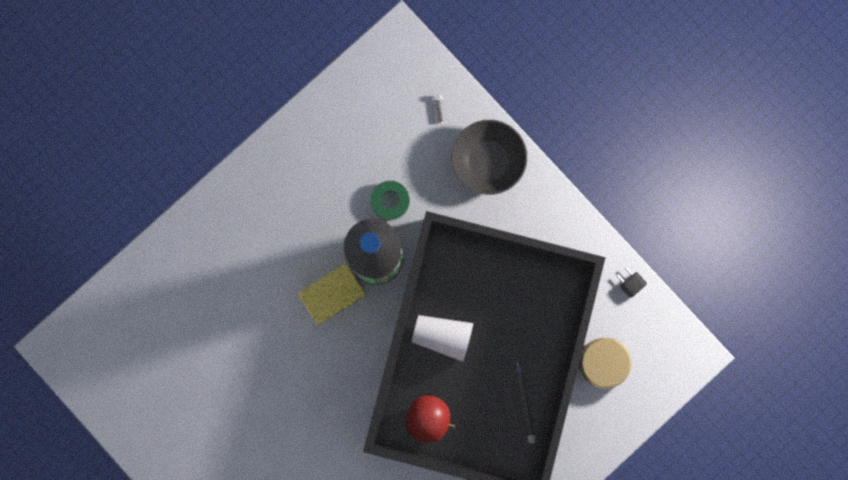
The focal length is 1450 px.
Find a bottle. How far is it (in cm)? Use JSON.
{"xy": [374, 251], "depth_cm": 214.4}
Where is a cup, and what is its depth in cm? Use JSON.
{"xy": [443, 336], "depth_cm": 237.6}
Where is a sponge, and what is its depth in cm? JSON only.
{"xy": [332, 294], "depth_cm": 241.4}
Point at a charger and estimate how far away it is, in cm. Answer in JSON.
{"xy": [632, 284], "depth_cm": 242.1}
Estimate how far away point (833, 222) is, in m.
3.29
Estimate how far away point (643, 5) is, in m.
3.34
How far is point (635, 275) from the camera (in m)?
2.42
